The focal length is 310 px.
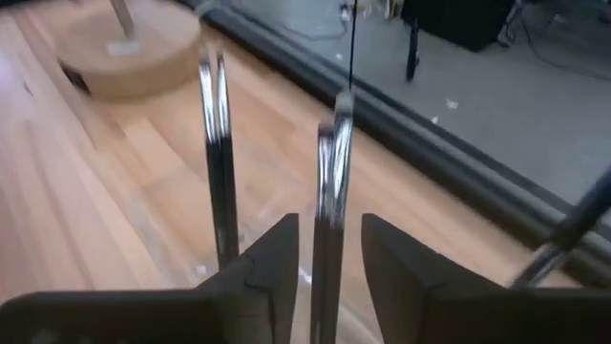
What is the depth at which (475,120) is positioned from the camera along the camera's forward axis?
1555 millimetres

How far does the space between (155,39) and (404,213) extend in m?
0.286

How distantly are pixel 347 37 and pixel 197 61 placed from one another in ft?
6.615

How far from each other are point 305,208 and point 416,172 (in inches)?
3.78

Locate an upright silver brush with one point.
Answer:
(331,191)

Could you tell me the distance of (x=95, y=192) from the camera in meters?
0.230

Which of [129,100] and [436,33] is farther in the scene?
[436,33]

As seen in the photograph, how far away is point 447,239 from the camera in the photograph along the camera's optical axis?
0.210 metres

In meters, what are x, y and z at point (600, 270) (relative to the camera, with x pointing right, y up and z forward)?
(0.178, -0.057, 0.183)

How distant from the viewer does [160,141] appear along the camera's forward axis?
0.866 feet

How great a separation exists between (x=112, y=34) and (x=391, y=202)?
31.5 cm

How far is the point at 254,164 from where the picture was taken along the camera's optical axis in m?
0.250

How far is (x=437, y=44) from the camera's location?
1.998 m

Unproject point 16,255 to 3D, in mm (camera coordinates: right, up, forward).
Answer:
(-185, -52, 198)

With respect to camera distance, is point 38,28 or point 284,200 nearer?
point 284,200

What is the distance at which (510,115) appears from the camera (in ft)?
5.181

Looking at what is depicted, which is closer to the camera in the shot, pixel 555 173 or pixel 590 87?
pixel 555 173

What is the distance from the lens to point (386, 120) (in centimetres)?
25.8
